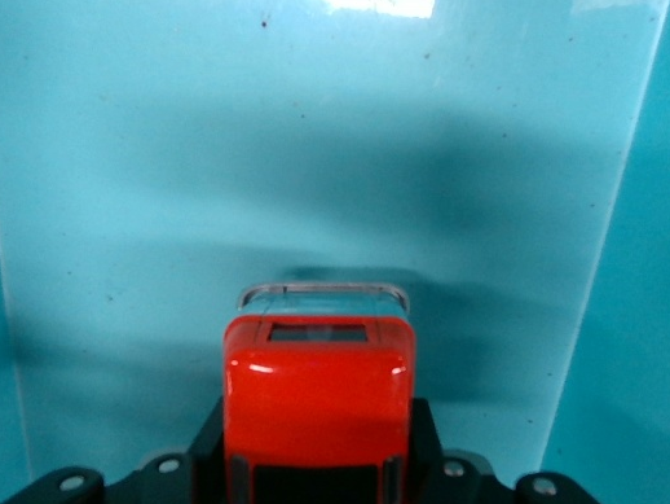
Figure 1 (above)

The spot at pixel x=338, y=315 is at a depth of 5.0 inches.
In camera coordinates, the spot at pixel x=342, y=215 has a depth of 6.8 inches.
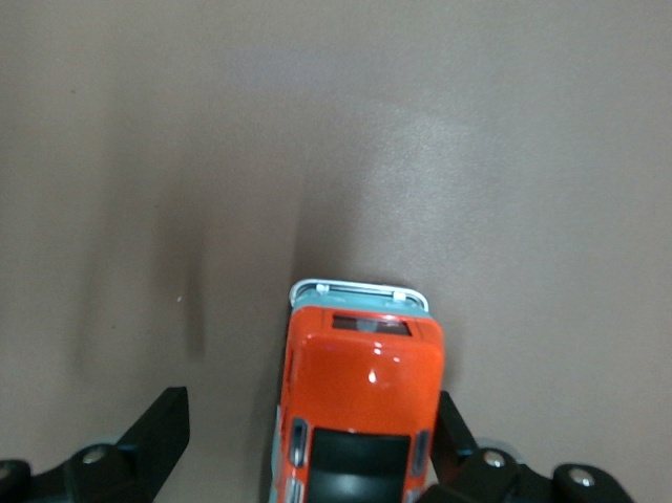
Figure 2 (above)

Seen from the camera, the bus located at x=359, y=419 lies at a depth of 4.4 inches.
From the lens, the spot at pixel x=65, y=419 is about 6.1 inches away.
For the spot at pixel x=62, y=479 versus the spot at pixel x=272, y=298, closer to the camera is the spot at pixel x=62, y=479.
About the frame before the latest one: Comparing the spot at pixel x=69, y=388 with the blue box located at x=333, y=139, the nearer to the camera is the blue box located at x=333, y=139.
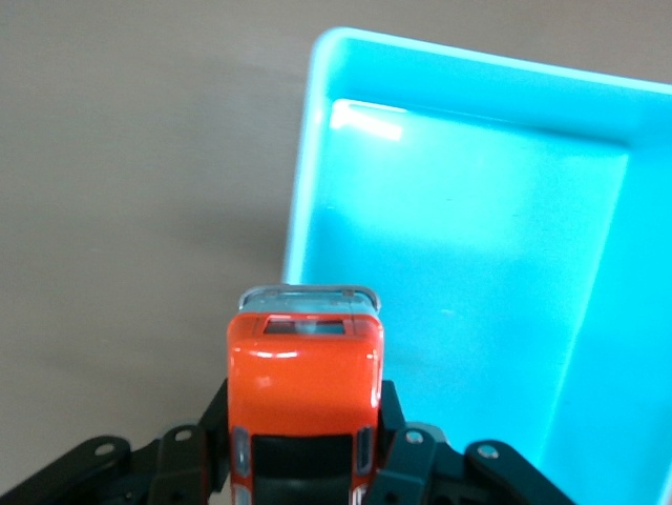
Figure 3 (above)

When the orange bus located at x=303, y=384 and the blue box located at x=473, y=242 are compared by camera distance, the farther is the blue box.
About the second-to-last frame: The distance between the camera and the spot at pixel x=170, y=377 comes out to 6.1 inches.
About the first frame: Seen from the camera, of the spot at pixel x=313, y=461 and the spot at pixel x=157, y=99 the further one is the spot at pixel x=157, y=99.
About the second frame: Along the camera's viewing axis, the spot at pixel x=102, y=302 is 5.9 inches out.
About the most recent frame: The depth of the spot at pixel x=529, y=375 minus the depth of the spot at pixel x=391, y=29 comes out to 2.0 inches.
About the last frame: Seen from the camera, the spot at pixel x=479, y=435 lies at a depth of 13.2 inches.
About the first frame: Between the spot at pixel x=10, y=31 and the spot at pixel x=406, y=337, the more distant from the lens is the spot at pixel x=10, y=31.
